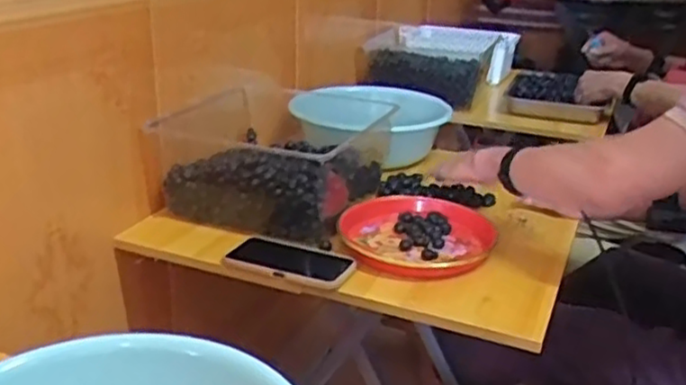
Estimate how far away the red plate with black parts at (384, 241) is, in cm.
95.3
